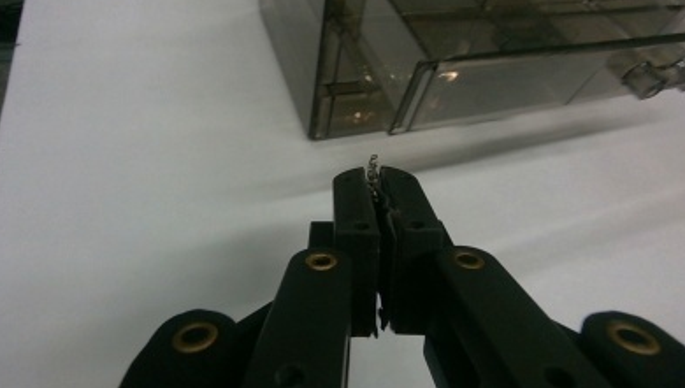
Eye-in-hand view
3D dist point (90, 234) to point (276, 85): 132 mm
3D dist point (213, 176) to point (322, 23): 92 mm
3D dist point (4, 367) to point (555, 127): 311 mm
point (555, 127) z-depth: 257 mm
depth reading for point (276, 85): 237 mm
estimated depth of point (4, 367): 135 mm
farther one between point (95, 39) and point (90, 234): point (95, 39)
